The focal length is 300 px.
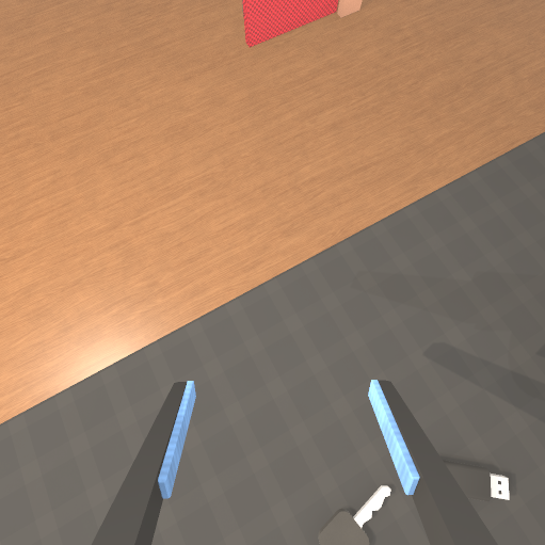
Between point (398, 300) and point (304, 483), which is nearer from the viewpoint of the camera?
point (304, 483)

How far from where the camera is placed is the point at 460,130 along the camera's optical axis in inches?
48.19

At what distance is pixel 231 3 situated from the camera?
1415mm

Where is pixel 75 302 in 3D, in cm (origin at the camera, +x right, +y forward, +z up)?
(-67.2, 101.5, -10.2)

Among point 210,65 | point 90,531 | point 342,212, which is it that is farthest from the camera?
point 210,65

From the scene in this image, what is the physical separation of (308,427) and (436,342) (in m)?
0.109

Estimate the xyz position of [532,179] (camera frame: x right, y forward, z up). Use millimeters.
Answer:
(219, 255, 78)

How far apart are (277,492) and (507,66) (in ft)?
6.051

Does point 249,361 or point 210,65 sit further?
point 210,65

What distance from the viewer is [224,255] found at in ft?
3.498

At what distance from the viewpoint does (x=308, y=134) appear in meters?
1.212

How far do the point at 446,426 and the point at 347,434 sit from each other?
2.63 inches

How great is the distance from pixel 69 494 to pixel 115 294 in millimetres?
932

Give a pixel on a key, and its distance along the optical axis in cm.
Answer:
[350,531], 18.2 cm

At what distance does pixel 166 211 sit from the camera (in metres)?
1.112

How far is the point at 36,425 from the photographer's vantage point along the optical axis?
19.9 centimetres

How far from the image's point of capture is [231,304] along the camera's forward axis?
223 mm

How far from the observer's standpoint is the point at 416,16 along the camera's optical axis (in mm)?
1401
